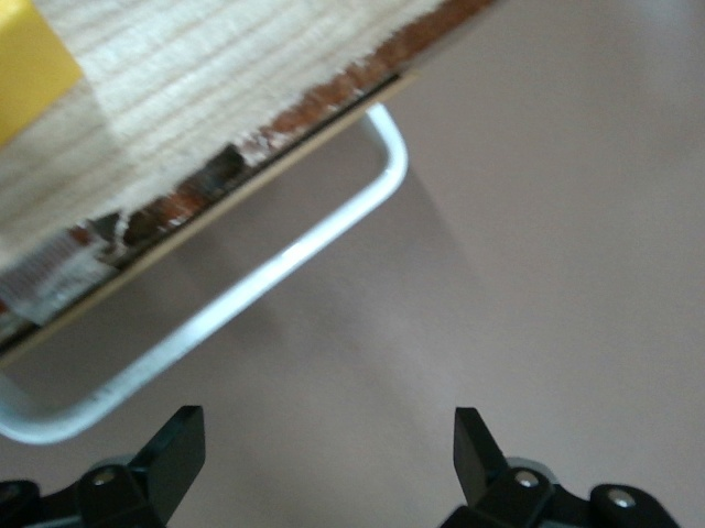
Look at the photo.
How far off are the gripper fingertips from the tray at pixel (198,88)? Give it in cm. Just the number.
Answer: 14.6
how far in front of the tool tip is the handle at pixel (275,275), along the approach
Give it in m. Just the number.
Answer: 0.131
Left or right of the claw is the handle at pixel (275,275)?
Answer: left
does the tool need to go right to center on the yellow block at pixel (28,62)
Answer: No
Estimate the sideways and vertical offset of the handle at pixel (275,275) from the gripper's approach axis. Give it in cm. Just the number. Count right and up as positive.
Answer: -4.4, 4.6
